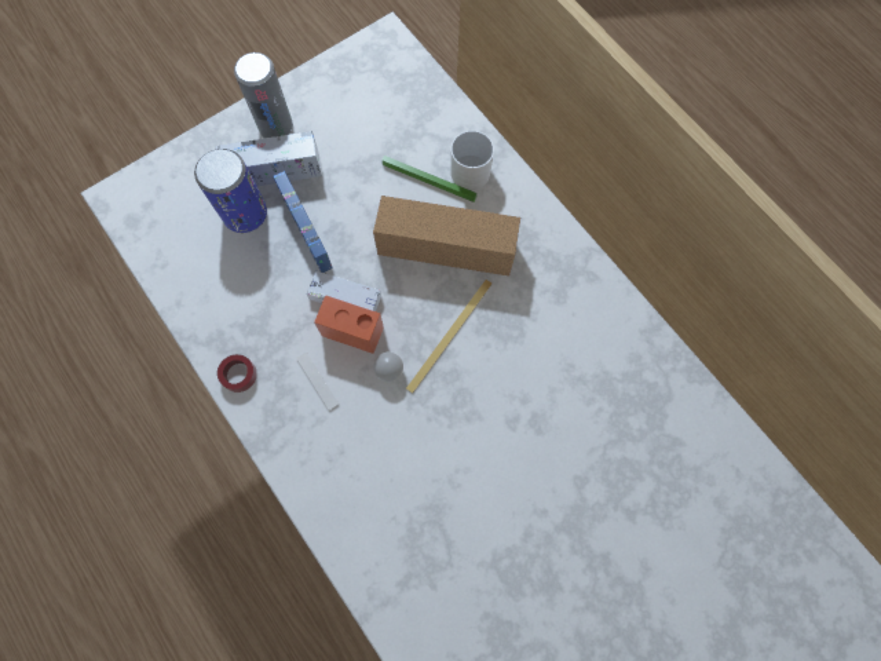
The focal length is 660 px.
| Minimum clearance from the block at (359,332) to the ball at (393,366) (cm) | 1.2 |
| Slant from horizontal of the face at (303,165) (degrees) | 90 |
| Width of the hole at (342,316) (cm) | 2.0 |
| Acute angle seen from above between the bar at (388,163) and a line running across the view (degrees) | 24 |
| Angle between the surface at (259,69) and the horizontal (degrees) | 1 |
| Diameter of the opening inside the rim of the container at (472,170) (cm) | 5.7 |
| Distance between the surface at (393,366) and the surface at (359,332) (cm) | 6.2 |
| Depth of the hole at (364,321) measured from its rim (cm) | 0.7 |
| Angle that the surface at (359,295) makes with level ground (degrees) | 0 |
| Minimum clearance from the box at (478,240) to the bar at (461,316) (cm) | 1.1 |
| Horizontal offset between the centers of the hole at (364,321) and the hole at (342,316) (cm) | 3.0 |
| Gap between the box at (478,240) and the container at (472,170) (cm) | 6.9 |
